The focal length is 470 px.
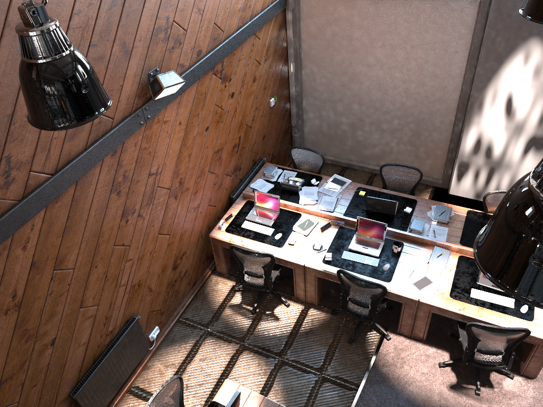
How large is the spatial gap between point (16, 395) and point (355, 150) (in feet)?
19.7

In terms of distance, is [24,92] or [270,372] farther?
[270,372]

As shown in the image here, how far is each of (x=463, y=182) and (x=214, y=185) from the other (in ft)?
12.5

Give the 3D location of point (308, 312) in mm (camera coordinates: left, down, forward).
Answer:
(-477, 1410, 6083)

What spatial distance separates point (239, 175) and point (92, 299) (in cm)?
296

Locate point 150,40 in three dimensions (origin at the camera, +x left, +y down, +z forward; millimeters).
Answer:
(1148, -1552, 4476)

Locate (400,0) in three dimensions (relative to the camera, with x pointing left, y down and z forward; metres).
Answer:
(-1.71, -2.69, 6.24)

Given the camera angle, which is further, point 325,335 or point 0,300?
point 325,335

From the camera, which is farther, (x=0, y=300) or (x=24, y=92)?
(x=0, y=300)

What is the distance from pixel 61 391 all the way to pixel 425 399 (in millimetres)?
3753

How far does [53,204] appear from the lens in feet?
12.7

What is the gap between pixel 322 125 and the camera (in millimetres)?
8061

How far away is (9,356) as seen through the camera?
151 inches

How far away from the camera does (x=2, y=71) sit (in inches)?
126

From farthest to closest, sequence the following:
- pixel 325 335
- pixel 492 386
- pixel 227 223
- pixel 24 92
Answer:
pixel 227 223
pixel 325 335
pixel 492 386
pixel 24 92

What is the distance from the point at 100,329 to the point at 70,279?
2.71 ft

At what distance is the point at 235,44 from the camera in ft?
19.0

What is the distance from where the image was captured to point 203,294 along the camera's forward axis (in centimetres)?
642

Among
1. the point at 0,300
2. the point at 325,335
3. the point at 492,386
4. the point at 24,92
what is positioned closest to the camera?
the point at 24,92

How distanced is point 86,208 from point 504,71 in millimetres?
5181

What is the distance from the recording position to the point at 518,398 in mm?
5042

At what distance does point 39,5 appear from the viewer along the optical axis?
2229 millimetres

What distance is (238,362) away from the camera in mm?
5617
